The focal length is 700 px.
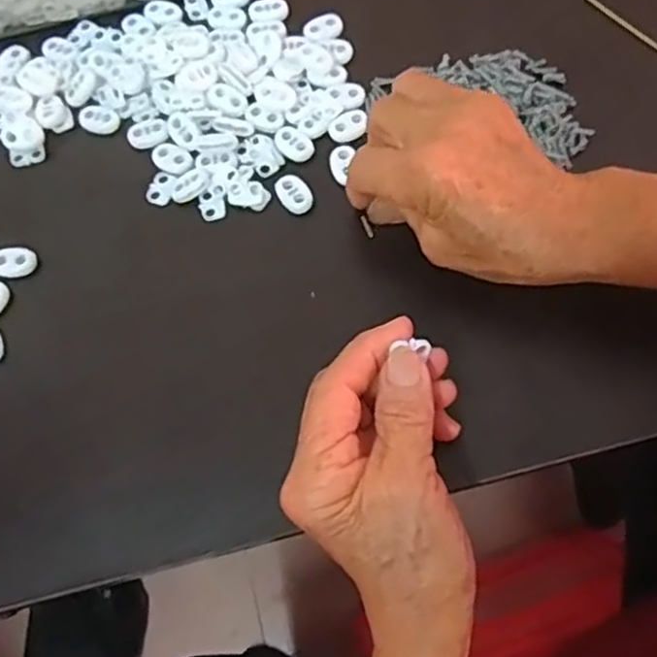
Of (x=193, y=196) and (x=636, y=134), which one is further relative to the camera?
(x=636, y=134)

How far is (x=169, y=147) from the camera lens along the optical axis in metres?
0.38

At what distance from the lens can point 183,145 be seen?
1.249 ft

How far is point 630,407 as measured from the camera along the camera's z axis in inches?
17.70

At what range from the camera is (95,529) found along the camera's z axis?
33.0cm

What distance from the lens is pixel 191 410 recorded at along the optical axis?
0.35 m

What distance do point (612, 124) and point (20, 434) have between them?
372mm

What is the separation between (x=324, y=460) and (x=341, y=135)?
19.4cm

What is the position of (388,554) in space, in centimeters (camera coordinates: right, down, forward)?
(2.2, 8.3, 25.2)

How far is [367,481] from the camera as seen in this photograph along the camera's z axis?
255 millimetres

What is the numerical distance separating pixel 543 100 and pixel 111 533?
309 mm

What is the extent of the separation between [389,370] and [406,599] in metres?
0.09

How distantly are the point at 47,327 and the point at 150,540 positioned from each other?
0.12 m

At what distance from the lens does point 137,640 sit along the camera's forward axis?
1.02m

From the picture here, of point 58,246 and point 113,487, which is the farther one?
point 58,246

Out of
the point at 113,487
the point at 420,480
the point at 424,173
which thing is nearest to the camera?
the point at 420,480

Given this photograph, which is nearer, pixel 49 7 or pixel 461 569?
pixel 461 569

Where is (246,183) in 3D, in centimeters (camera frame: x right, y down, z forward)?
(-4.2, -7.5, 37.0)

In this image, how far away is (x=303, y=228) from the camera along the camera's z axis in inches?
14.33

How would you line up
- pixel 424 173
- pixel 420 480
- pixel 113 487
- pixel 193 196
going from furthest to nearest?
pixel 193 196 > pixel 113 487 > pixel 424 173 > pixel 420 480

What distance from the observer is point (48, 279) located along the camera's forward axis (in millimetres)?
370

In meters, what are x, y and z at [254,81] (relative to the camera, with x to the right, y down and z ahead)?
(-0.040, -0.135, 0.388)

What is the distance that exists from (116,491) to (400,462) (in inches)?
5.99
